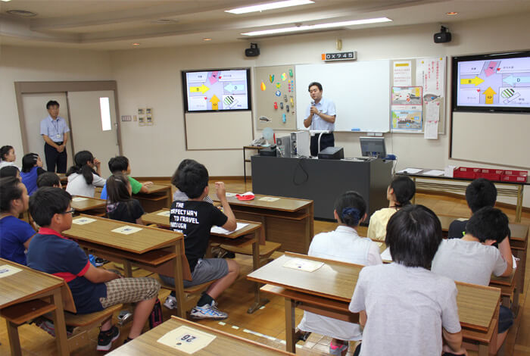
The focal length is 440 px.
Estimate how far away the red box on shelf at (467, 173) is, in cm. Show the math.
Edge pixels: (453, 173), (479, 175)
Real span ≈ 29.4 cm
Apparent span = √((479 − 453)² + (175 − 173)²) = 26 px
Depth = focal length × real span / apparent span = 440 × 29.4 / 26 = 497.5 cm
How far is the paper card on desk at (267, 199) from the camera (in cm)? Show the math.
Edge pixels: (258, 198), (278, 200)
Real span ≈ 19.2 cm
Apparent span = √((278 − 258)² + (200 − 198)²) = 20 px
Depth = focal length × real span / apparent span = 440 × 19.2 / 20 = 422.4 cm
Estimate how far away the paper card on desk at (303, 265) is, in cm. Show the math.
Edge pixels: (286, 261), (320, 268)
Real span ≈ 19.1 cm
Apparent span = √((320 − 286)² + (268 − 261)²) = 35 px
Depth = focal length × real span / apparent span = 440 × 19.1 / 35 = 240.1 cm
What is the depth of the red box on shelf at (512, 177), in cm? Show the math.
Edge pixels: (501, 175), (528, 177)
Real span ≈ 27.9 cm
Apparent span = √((528 − 501)² + (177 − 175)²) = 27 px
Depth = focal length × real span / apparent span = 440 × 27.9 / 27 = 454.7 cm
